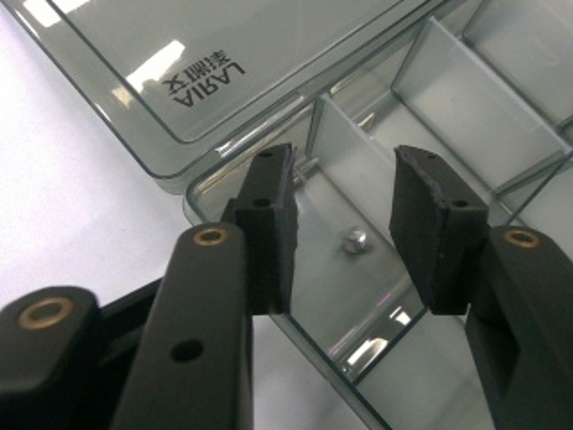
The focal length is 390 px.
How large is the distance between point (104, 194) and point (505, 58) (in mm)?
173

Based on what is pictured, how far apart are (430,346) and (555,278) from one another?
8.1 cm

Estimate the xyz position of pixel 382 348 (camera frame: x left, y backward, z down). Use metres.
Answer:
(-0.034, -0.133, 0.047)

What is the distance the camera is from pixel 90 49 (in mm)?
148

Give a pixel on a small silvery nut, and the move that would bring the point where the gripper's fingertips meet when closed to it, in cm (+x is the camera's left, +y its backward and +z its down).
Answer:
(353,240), offset (-1.0, -3.6, 1.4)

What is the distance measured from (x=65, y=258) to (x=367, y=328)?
105 mm

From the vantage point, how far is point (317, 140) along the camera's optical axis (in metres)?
0.14

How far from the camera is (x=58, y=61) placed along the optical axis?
0.486 feet

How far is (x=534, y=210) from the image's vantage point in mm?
139

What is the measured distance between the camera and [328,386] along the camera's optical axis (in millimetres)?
129

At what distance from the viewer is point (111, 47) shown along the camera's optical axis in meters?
0.15

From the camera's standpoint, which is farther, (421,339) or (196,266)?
(421,339)

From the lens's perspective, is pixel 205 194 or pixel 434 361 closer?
pixel 205 194

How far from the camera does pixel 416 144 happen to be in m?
0.16

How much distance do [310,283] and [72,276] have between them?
0.261 ft

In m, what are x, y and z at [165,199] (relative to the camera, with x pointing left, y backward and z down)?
(0.043, -0.144, -0.005)

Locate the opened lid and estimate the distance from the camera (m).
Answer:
(185,68), 0.144 m

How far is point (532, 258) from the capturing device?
0.07 m

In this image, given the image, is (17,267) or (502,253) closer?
(502,253)
